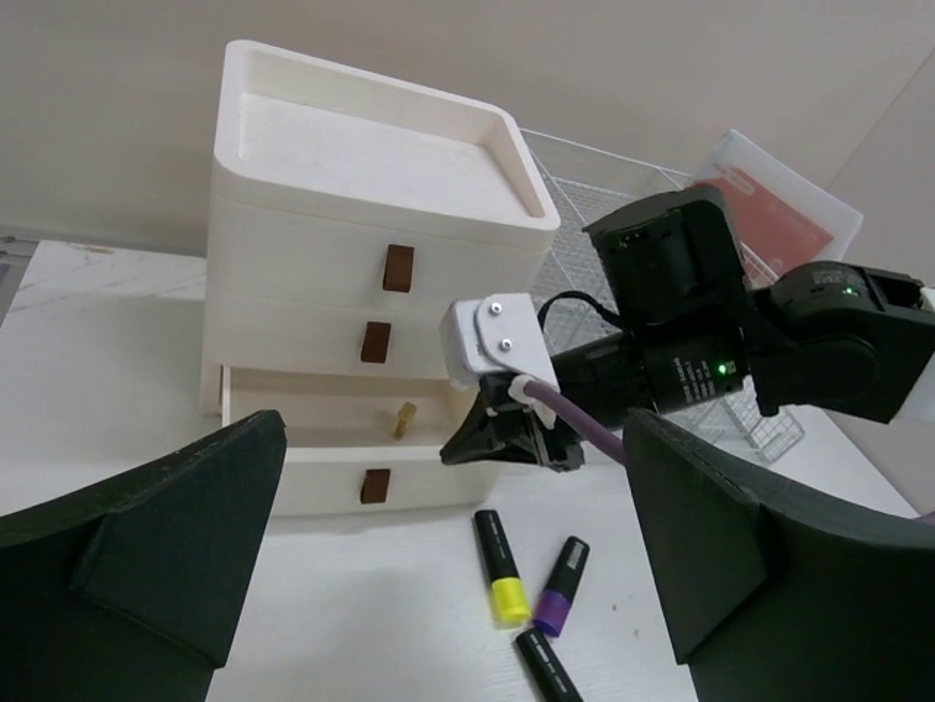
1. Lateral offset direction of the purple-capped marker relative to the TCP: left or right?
right
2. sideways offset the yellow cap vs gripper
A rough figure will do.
0.04 m right
